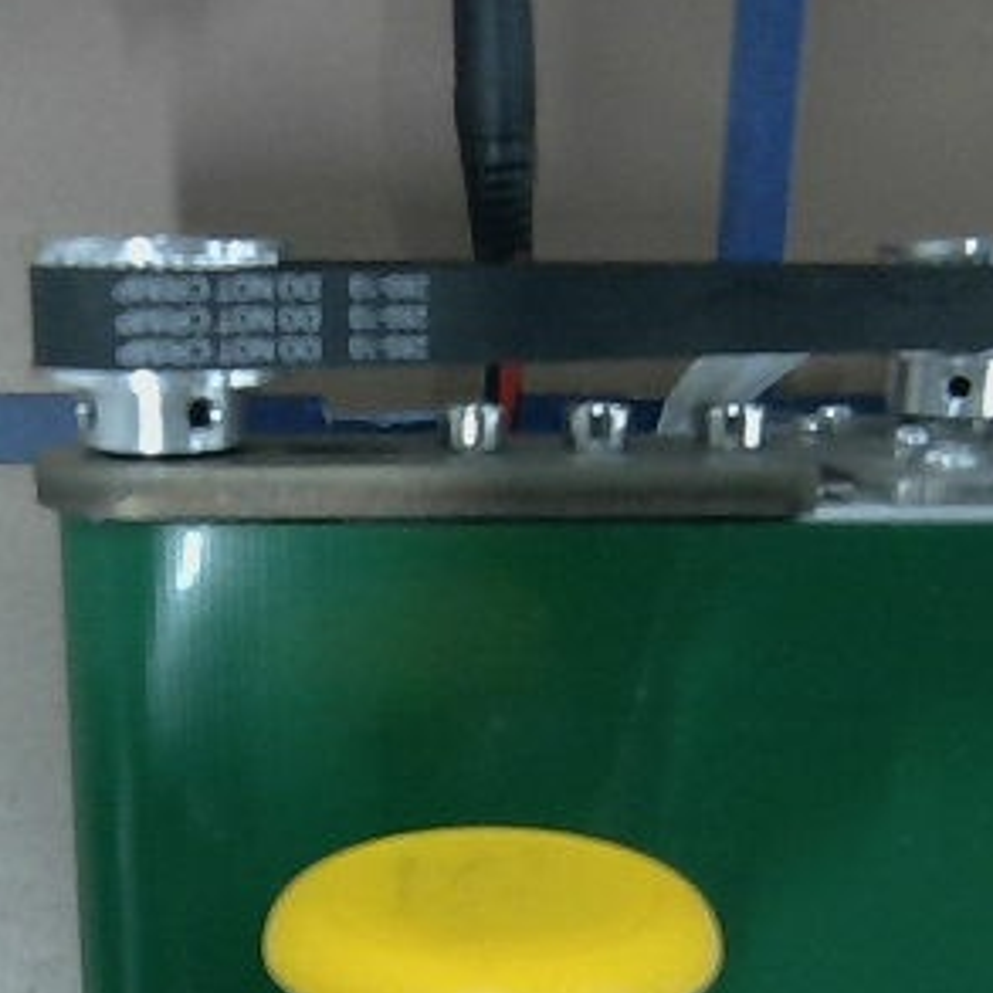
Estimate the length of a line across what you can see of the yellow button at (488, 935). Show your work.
Physical size ≈ 4.0 cm
Edges: (266, 935), (716, 935)
Size in the image = 716 - 266 = 450 px
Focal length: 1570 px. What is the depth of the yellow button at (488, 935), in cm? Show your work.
Depth = focal length * physical size / size in the image = 1570 * 4.0 / 450 = 14.0 cm
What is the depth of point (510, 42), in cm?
21.0
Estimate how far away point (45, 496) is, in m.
0.17
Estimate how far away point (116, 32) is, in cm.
21.2
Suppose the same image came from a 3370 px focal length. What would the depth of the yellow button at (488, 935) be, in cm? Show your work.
Depth = focal length * physical size / size in the image = 3370 * 4.0 / 450 = 30.0 cm
